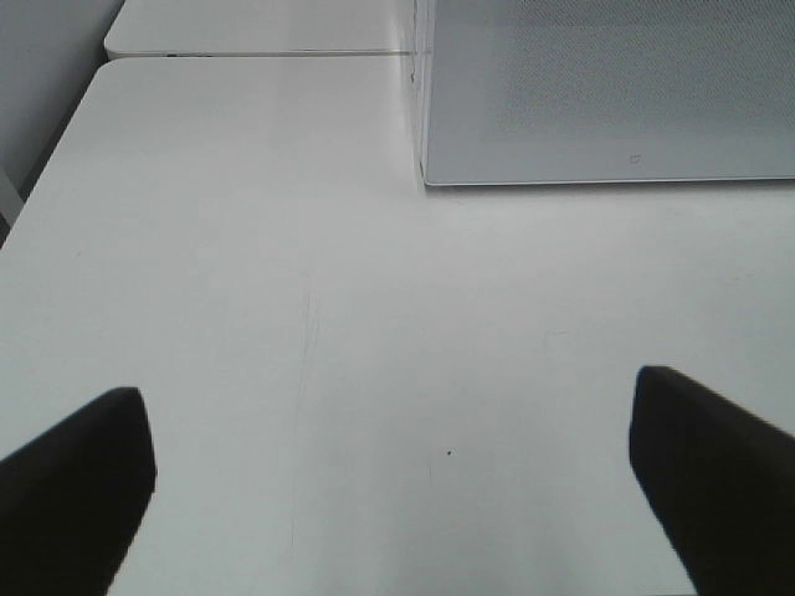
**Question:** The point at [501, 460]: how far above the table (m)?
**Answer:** It's 0.000 m up.

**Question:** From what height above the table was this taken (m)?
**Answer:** It's 0.364 m up.

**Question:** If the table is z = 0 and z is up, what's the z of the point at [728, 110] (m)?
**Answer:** It's 0.082 m up.

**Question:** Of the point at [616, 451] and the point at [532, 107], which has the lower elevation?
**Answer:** It's the point at [616, 451].

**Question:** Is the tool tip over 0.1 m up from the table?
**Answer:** Yep

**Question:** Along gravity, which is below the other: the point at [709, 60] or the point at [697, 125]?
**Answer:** The point at [697, 125] is lower.

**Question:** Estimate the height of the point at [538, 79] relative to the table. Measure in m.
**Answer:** Its height is 0.113 m.

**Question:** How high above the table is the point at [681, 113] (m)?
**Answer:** It's 0.080 m up.

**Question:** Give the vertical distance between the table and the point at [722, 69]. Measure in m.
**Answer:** Its height is 0.117 m.

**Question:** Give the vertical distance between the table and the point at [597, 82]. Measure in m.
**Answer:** It's 0.109 m up.

